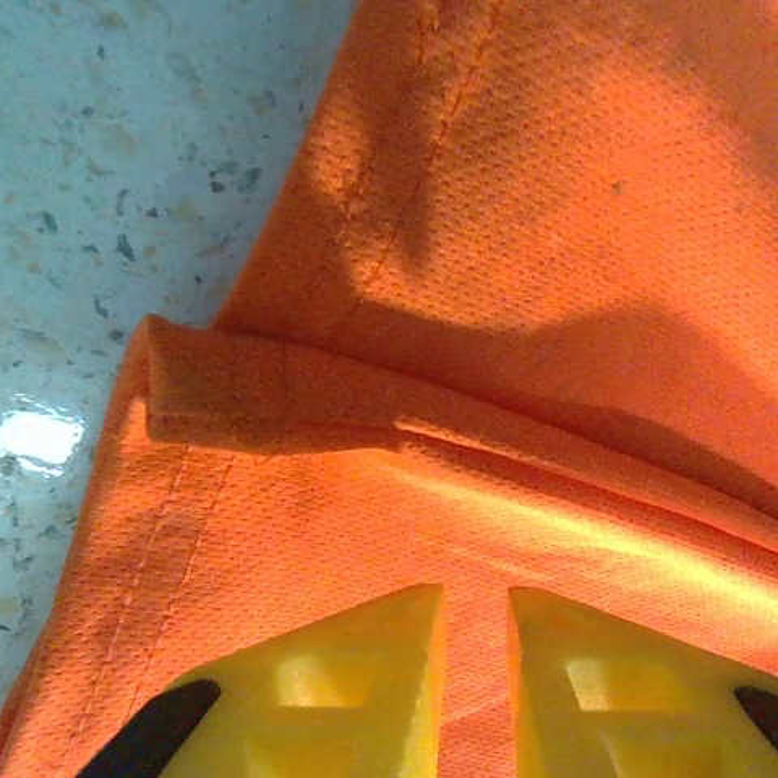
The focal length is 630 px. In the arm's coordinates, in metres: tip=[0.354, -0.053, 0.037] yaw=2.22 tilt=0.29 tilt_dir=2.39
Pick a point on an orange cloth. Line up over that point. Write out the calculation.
Orange cloth: pixel (602, 316)
Going straight down, the gripper lands at: (443, 537)
Gap right in the picture ≈ 0.028 m
Gap up in the picture ≈ 0.037 m
Picture right, in the arm's axes = (cos(yaw), sin(yaw)) = (cos(2.22), sin(2.22)) = (-0.605, 0.797)
Picture up, in the arm's axes = (-sin(yaw), cos(yaw)) = (-0.797, -0.605)
Move = gap right × picture right + gap up × picture up = 0.028 × (-0.605, 0.797) + 0.037 × (-0.797, -0.605) = (-0.046, 0.000) m
Goal = tip + move = (0.354, -0.053) + (-0.046, 0.000) = (0.308, -0.053) m
Distance to move = √((-0.046)² + 0.000²) = 0.046 m
Already lined up (within 0.02 m)? 0.046 ≥ 0.02, so no
